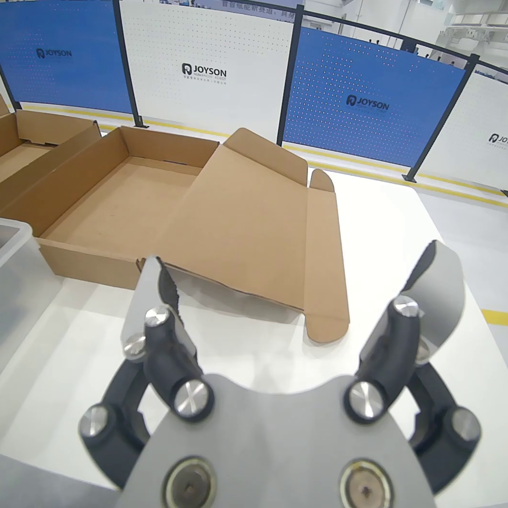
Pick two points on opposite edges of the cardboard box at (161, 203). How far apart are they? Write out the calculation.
Physical size ≈ 48.0 cm
Opposite edges: (46, 174), (341, 250)
Apparent size = √((341 - 46)² + (250 - 174)²) = 305 px
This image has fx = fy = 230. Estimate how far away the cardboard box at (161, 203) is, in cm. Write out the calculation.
Distance = focal length × physical size / apparent size = 230 × 48.0 / 305 = 36.2 cm
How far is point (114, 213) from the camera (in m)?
0.375
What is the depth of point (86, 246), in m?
0.323
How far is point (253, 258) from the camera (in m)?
0.319
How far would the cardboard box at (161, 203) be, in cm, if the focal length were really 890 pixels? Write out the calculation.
Distance = focal length × physical size / apparent size = 890 × 48.0 / 305 = 140.1 cm
